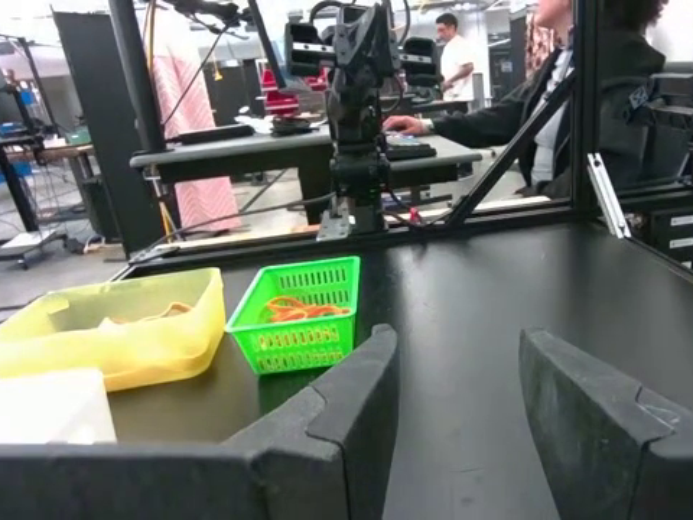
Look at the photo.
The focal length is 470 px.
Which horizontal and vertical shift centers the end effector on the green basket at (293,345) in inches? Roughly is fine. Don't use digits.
left five inches and down six inches
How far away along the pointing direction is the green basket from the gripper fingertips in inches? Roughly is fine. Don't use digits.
ten inches
